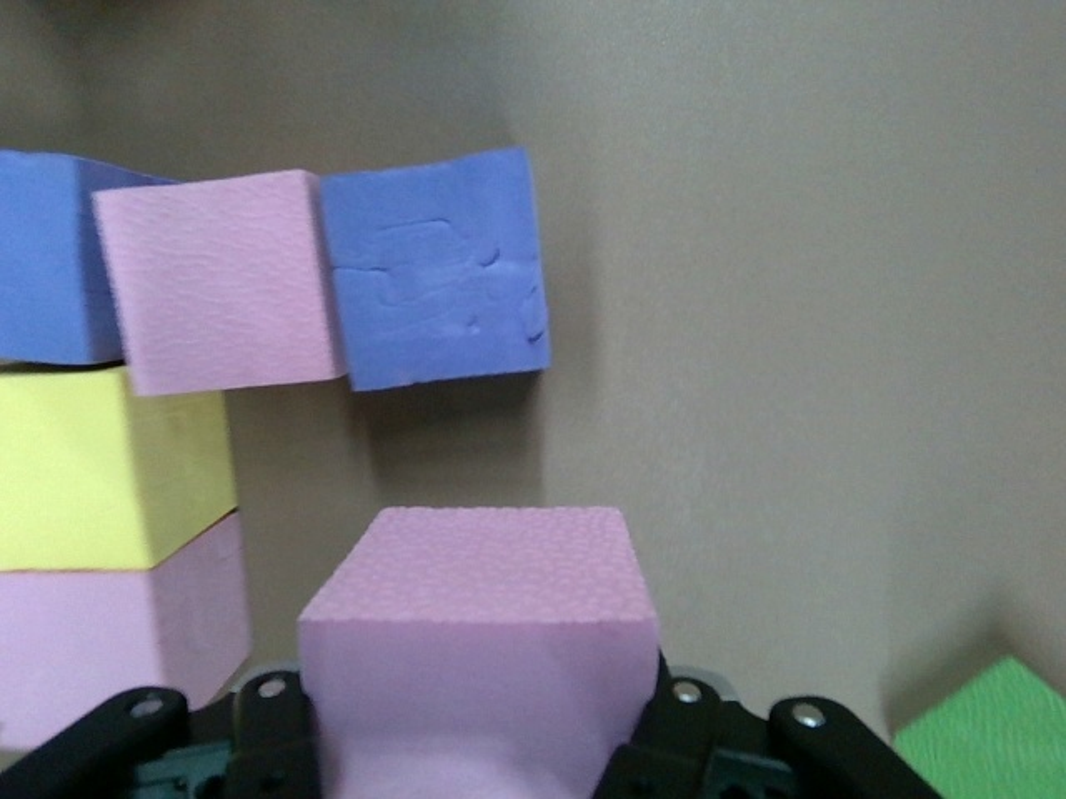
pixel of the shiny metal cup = Shiny metal cup not found.
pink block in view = Yes.
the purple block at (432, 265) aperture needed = 60 mm.
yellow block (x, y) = (102, 466)
